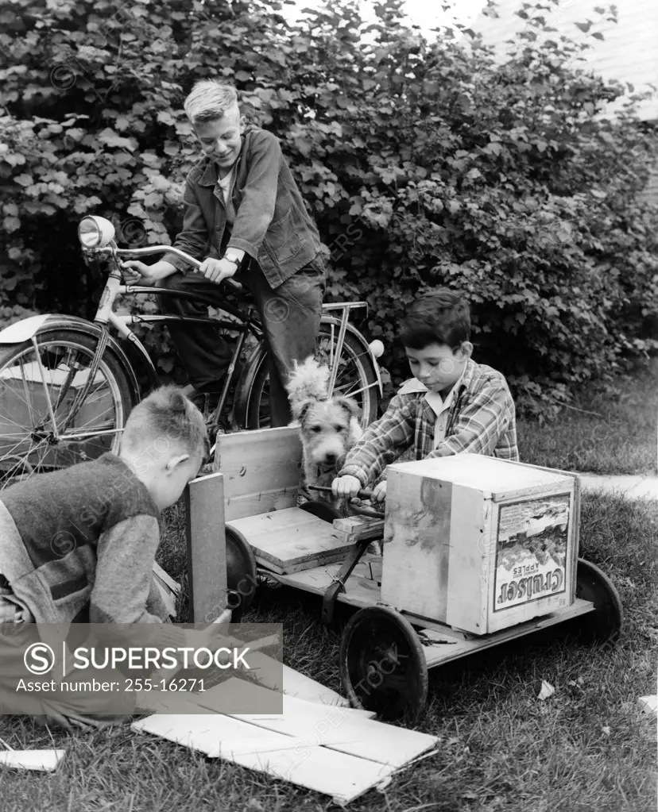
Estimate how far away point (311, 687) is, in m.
2.65
